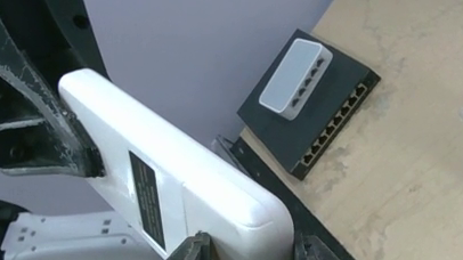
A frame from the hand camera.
Find a white network switch. Give the pixel, then the depth in cm. If it isn't there, say 'NOT_FOUND'.
Answer: (295, 78), 64.0 centimeters
